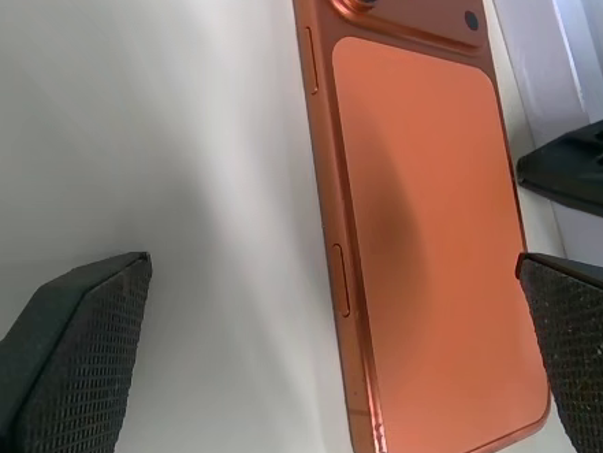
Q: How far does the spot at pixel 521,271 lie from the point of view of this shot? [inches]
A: 4.0 inches
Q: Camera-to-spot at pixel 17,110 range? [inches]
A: 3.7 inches
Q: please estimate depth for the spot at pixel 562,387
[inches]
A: 3.5 inches
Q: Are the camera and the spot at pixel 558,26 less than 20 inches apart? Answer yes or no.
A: Yes
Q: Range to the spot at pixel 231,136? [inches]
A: 4.8 inches
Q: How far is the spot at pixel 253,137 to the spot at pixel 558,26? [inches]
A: 5.1 inches
